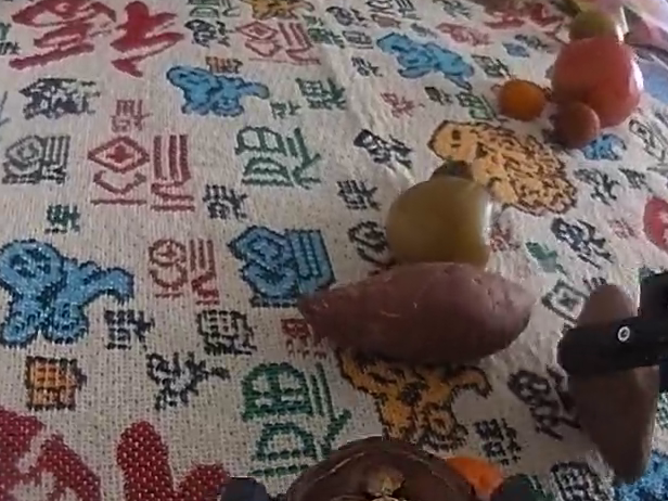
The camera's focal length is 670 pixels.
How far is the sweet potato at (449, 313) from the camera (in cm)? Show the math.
Actual size ≈ 8.9 cm
Opposite edges: (303, 313), (529, 313)
Apparent size = 529 − 303 = 226 px
Depth = focal length × actual size / apparent size = 670 × 8.9 / 226 = 26.4 cm
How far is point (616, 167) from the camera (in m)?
0.42
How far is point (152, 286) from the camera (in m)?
0.26
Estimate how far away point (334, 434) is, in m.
0.24
